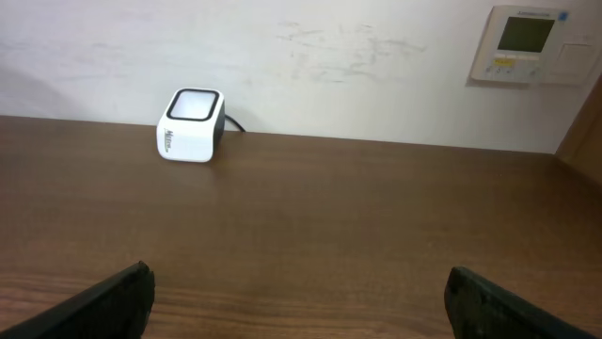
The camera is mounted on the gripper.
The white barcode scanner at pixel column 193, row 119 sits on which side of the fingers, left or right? Left.
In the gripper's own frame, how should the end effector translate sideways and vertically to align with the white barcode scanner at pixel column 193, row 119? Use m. 0.172 m left; 0.060 m down.
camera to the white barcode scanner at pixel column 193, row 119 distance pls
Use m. About 0.491 m.
